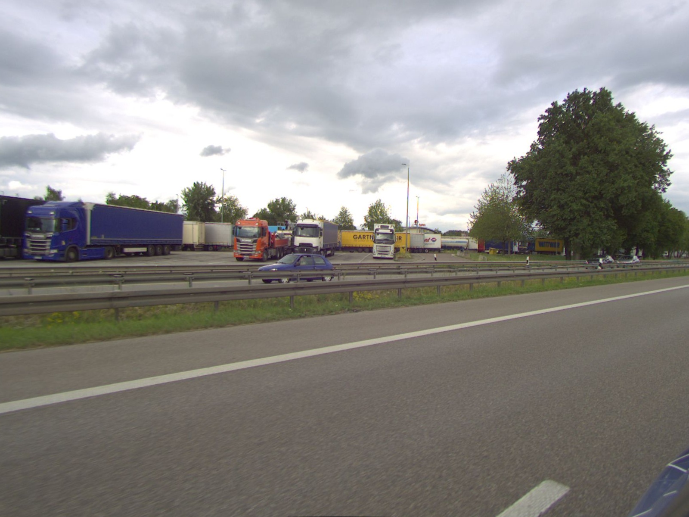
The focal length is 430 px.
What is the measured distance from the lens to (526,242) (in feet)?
252

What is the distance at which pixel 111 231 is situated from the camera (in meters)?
31.9

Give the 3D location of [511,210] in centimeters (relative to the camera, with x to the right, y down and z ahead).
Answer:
(2423, -667, 6227)

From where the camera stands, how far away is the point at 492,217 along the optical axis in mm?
62419

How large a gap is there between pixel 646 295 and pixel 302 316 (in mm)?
13658

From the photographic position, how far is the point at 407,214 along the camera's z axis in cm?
5855

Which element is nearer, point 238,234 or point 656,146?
point 238,234

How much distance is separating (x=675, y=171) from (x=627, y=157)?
25.9 ft

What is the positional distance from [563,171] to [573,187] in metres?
10.8

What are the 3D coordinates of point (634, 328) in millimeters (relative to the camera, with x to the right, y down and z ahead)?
(5869, 1366, 8770)

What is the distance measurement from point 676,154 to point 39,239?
69.8 m

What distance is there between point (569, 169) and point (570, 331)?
56.3 meters

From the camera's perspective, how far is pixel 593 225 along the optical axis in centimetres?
5836

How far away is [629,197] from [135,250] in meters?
56.1

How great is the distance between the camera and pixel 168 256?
3817cm

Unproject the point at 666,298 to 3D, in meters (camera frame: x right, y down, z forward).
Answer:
(11.06, 1.32, 14.86)

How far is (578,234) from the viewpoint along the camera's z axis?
2414 inches

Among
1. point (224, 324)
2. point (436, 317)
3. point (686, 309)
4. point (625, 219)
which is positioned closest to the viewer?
point (224, 324)

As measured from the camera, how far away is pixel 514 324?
9.06m

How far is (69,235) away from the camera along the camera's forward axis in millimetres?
27860

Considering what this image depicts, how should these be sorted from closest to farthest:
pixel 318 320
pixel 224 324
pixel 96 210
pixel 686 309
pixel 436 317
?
pixel 224 324 < pixel 318 320 < pixel 436 317 < pixel 686 309 < pixel 96 210

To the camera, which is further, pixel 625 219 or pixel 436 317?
pixel 625 219

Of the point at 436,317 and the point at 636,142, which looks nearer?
the point at 436,317
